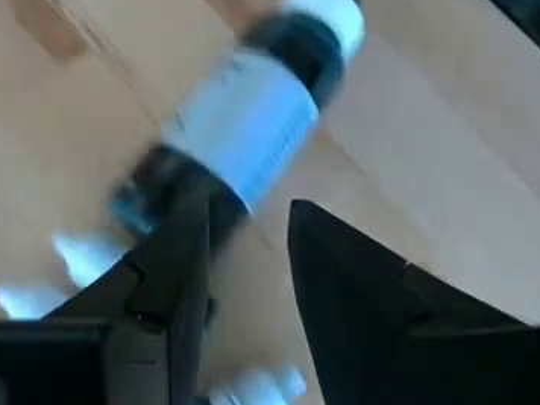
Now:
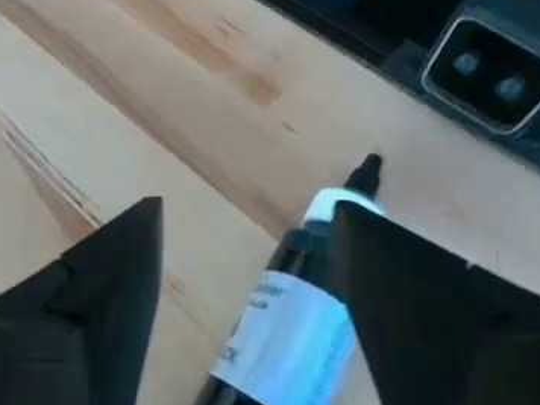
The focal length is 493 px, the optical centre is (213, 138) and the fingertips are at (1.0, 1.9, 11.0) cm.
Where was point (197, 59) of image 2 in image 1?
out of view
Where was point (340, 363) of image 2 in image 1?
[293, 147]
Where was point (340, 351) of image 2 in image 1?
[294, 136]
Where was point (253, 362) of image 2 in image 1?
[205, 130]
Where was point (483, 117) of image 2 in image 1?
out of view
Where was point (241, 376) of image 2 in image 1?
[192, 142]
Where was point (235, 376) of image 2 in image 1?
[185, 142]
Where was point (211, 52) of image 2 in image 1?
out of view
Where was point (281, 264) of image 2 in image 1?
[247, 44]
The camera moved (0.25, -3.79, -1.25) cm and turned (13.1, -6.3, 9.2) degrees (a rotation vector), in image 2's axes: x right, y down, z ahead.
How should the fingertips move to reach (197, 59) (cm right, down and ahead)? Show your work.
Same point in image 1: out of view, so can't triangulate
Estimated depth ≈ 24.3 cm
Right of the camera = (x - centre x) × depth / focal length = (197 - 213) × 24.3 / 493 = -0.8 cm
Down from the camera = (y - centre y) × depth / focal length = (59 - 138) × 24.3 / 493 = -3.9 cm
Offset = (right, down, depth) - fingertips = (-0.8, -3.9, 24.3) - (1.0, 1.9, 11.0) = (-1.8, -5.8, 13.3) cm
Is that point where the fingertips would close? no
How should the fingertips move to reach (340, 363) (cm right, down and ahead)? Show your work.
Same point in image 1: (293, 147)
Lens distortion: small
Corrected for the turn = (293, 147) rotated by (-13.1, 6.3, -9.2) degrees = (363, 245)
Shift in y = 245 - 363 = -118 px
Pixels from centre = 245 - 138 = 107 px
Depth = (focal length × move down - pixels from centre × move ahead) / shift = (493 × (-3.79) - 107 × (-1.25)) / (-118) = (-1868.47 - (-133.75)) / (-118) = -1734.72 / (-118) = 14.7 cm
Right of the camera = (x - centre x) × depth / focal length = (340 - 213) × 14.7 / 493 = 3.8 cm
Down from the camera = (y - centre y) × depth / focal length = (363 - 138) × 14.7 / 493 = 6.7 cm
Offset = (right, down, depth) - fingertips = (3.8, 6.7, 14.7) - (1.0, 1.9, 11.0) = (2.8, 4.8, 3.7) cm
Is that point where the fingertips would close? no
